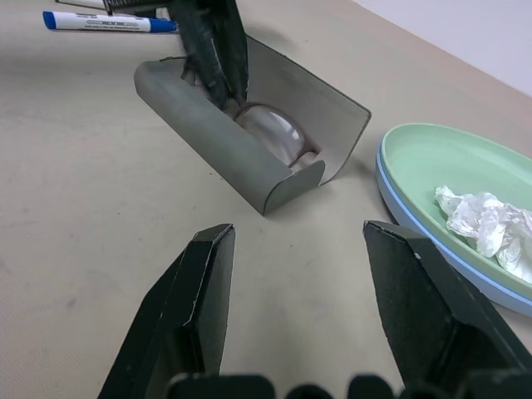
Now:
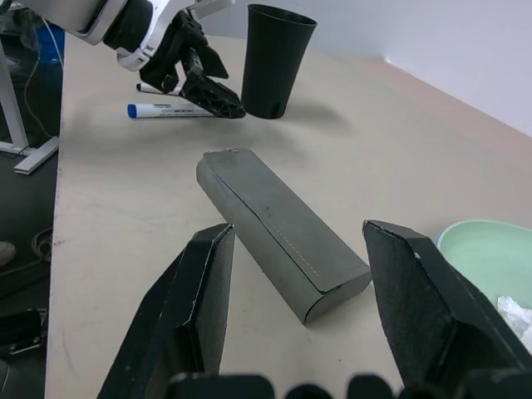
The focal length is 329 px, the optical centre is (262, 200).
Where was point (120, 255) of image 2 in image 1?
[50, 163]
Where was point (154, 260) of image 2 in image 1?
[91, 166]
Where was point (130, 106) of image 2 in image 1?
[46, 14]
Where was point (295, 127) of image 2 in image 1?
hidden
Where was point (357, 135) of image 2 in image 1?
[307, 51]
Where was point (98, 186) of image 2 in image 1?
[15, 96]
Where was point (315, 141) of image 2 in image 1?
hidden
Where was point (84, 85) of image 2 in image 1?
out of view
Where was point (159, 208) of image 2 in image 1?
[93, 117]
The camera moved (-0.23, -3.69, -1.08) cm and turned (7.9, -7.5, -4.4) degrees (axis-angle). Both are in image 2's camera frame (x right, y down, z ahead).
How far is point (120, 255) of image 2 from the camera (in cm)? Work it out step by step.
Same point in image 1: (50, 163)
Lens distortion: small
Corrected for the turn = (50, 163) rotated by (-7.9, 7.5, 4.4) degrees = (109, 196)
Parallax in y = 196 - 255 = -59 px
Pixels from centre = 196 - 200 = -4 px
Depth = (focal length · move down - pixels from centre · move ahead) / parallax = (329 · (-3.69) - (-4) · (-1.08)) / (-59) = (-1214.01 - 4.32) / (-59) = -1218.33 / (-59) = 20.6 cm
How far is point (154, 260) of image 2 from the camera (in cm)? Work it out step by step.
Same point in image 1: (91, 166)
Lens distortion: small
Corrected for the turn = (91, 166) rotated by (-7.9, 7.5, 4.4) degrees = (145, 202)
Parallax in y = 202 - 260 = -58 px
Pixels from centre = 202 - 200 = 2 px
Depth = (focal length · move down - pixels from centre · move ahead) / parallax = (329 · (-3.69) - 2 · (-1.08)) / (-58) = (-1214.01 - (-2.16)) / (-58) = -1211.85 / (-58) = 20.9 cm
